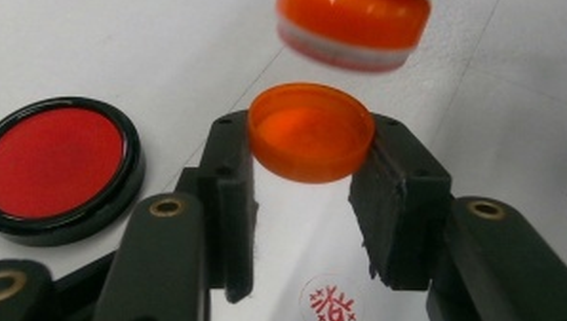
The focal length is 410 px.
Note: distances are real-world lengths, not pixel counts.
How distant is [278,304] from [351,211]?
0.162 feet

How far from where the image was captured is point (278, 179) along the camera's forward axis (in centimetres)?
18.1

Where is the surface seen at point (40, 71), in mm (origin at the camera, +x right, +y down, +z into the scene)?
(-126, -46, 214)

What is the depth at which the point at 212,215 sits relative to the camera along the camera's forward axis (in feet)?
0.260

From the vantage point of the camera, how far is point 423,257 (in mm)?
85

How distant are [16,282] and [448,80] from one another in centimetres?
21.6

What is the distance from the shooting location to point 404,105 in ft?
0.692

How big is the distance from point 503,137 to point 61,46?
0.766ft

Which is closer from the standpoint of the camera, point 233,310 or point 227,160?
point 227,160

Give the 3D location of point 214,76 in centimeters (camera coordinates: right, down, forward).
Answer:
(-3.6, -4.3, 21.7)

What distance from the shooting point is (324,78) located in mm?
220

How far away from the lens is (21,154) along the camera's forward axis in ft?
0.552

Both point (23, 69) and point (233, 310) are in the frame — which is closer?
point (233, 310)

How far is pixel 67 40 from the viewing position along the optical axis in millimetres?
229

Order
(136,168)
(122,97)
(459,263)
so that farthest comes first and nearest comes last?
(122,97), (136,168), (459,263)

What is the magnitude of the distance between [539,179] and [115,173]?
0.184 m

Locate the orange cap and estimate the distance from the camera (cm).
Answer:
(311,130), 8.7 cm

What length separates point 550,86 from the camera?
224mm
